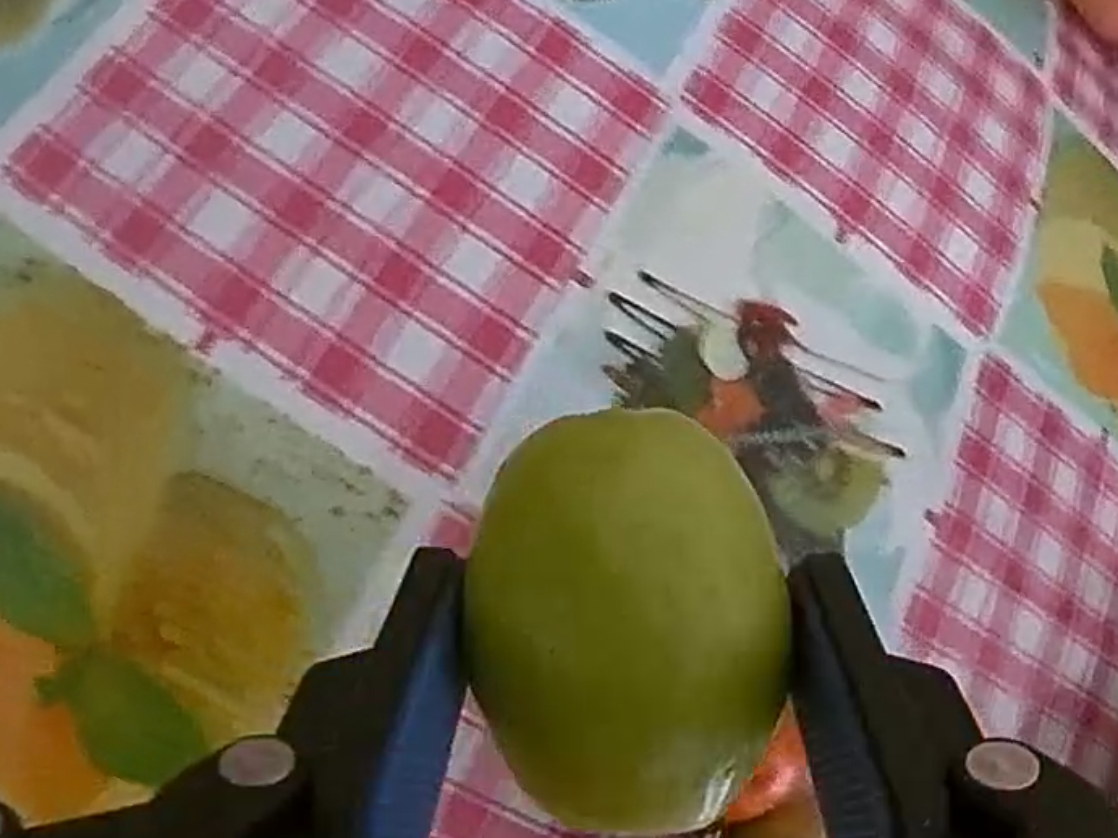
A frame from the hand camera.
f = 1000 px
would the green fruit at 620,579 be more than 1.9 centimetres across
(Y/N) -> Y
